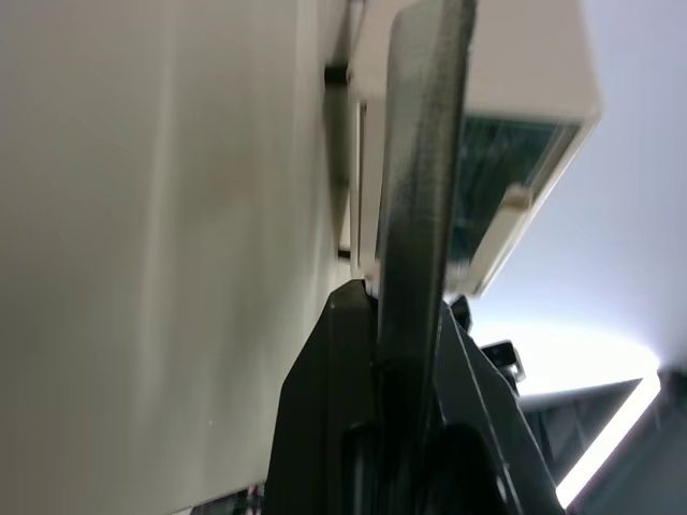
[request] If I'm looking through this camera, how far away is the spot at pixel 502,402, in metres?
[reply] around 0.063 metres
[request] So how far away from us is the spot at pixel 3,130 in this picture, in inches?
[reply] around 2.8 inches
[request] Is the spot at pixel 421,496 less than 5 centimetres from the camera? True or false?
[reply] false
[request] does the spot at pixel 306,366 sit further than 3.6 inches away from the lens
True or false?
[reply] false
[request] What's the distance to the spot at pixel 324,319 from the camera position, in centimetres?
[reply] around 7.4 centimetres
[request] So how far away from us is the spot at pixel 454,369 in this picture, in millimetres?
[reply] around 66 millimetres
